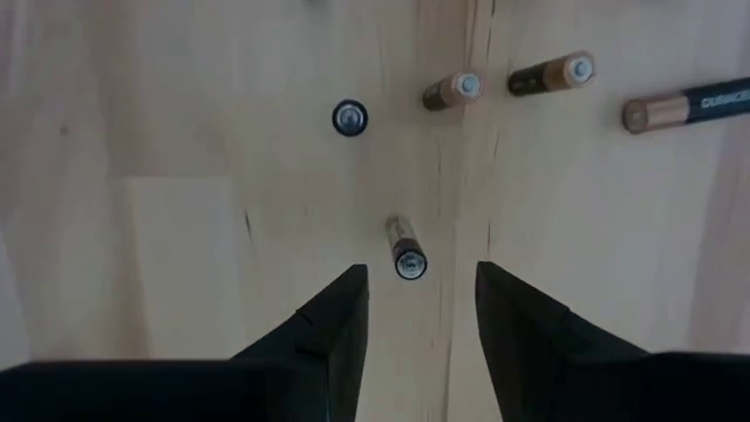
Prompt: If this photo were flipped horizontally, which side of the dark battery at [715, 101] would the copper battery at [454, 92] appear on, right or left?
Response: Right

Prompt: To tow the dark battery at [715, 101] further from the centre of the photo, which side of it should the rope be tied to, right or left?
Response: Right

